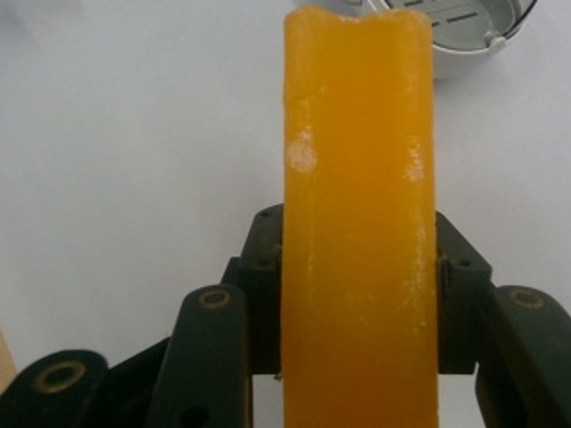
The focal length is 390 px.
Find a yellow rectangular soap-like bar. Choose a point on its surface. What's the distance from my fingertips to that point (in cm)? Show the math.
Where the fingertips would meet: pixel (343, 243), depth: about 11.2 cm
Yellow rectangular soap-like bar: pixel (359, 298), depth: about 7.3 cm
Forward = object depth - fingertip depth = 7.3 - 11.2 = -3.9 cm
Right of the fingertips: about 0.0 cm
Down from the fingertips: about 0.8 cm
Distance = sqrt(forward^2 + right^2 + down^2) = sqrt((-3.9)^2 + 0.0^2 + 0.8^2) = 4.0 cm
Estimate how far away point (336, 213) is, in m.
0.074
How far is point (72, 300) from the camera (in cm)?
20.8
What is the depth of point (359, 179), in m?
0.075
